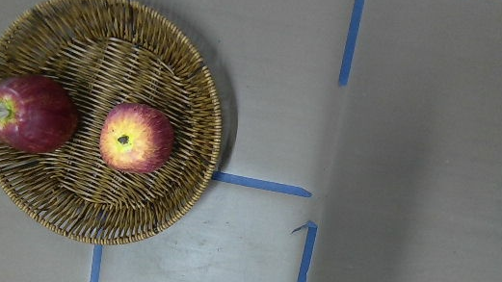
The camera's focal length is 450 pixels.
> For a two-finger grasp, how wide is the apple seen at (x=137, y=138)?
approximately 0.067 meters
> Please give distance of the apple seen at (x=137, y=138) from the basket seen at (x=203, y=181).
approximately 0.077 meters
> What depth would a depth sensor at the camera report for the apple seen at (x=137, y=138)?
approximately 0.420 meters
